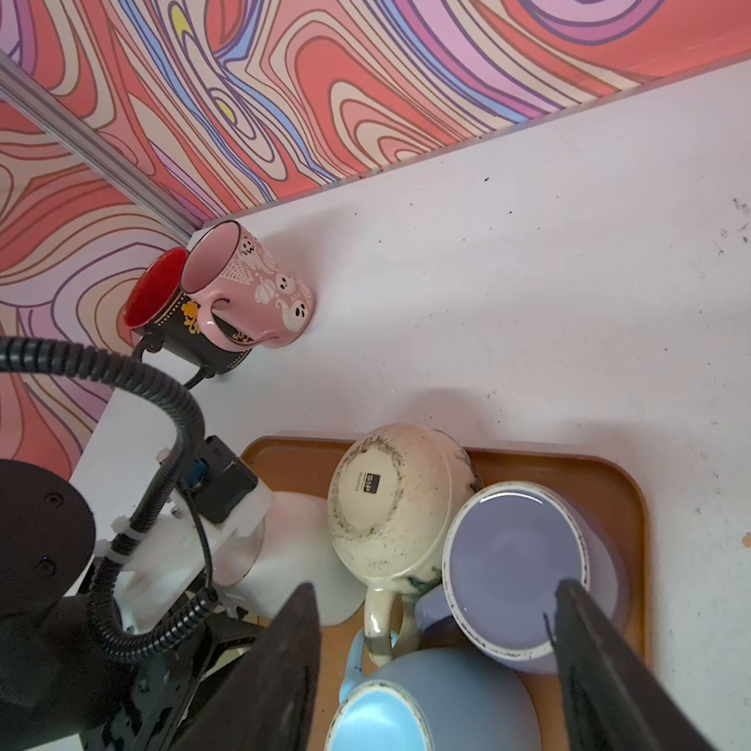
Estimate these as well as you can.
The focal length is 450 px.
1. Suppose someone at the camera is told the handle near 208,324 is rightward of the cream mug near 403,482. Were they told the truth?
no
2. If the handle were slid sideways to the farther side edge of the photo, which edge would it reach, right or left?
right
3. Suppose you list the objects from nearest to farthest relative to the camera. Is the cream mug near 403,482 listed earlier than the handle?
yes
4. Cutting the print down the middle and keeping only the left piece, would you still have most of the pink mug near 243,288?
yes
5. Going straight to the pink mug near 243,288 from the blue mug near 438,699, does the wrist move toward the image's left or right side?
left
